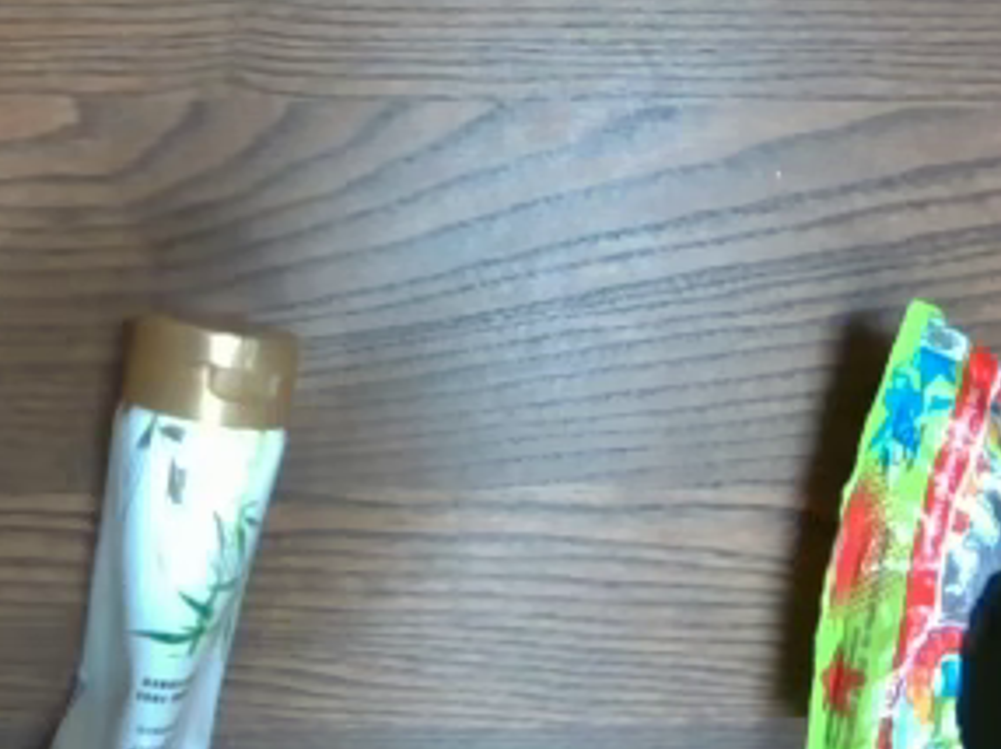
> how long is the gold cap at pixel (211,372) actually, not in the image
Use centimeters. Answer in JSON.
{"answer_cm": 4.6}
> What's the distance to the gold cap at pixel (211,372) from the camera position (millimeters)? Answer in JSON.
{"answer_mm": 303}
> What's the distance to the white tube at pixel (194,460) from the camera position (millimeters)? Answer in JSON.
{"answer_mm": 299}
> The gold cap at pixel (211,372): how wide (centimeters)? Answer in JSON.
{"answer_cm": 2.7}
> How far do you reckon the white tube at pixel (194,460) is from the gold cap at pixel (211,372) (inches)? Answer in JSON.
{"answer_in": 0.9}
